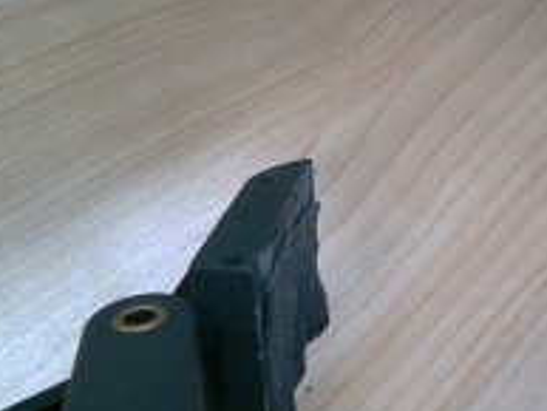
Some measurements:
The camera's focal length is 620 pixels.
Question: How far off is the spot at (327, 367) from the spot at (384, 403)? Use centimetres.
Answer: 1.6 centimeters

Question: Find out if the spot at (327, 367) is farther than 30 centimeters from the camera
Answer: no

Question: Estimate depth: the spot at (542, 313). Use centimetres.
Answer: 15.4 centimeters

Question: Depth estimate for the spot at (222, 296), please. Use centimetres.
Answer: 7.5 centimeters

Question: Which is at a greater distance from the camera, the spot at (222, 86) or the spot at (384, 403)?
Answer: the spot at (222, 86)

Question: Looking at this photo, would you say the spot at (471, 236) is nearer to the camera than the spot at (66, 358)?
Answer: no

